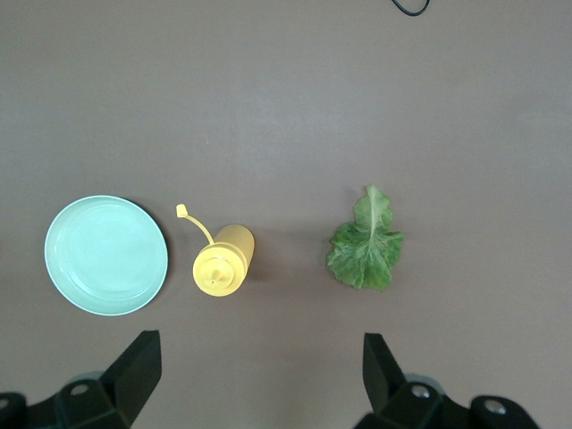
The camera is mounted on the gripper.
> In this wrist-camera shot, is the green lettuce leaf to the right or the left of the yellow squeeze bottle?
right
> gripper goes 0.2 meters forward, fingertips short of the green lettuce leaf? True or false?
True.
